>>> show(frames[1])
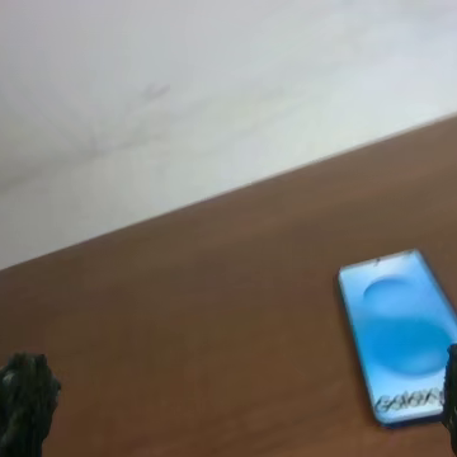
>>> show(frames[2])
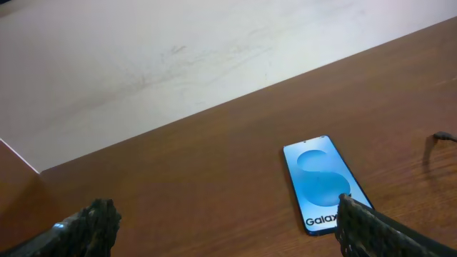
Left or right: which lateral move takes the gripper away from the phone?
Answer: Left
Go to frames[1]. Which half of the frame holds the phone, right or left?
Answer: Right
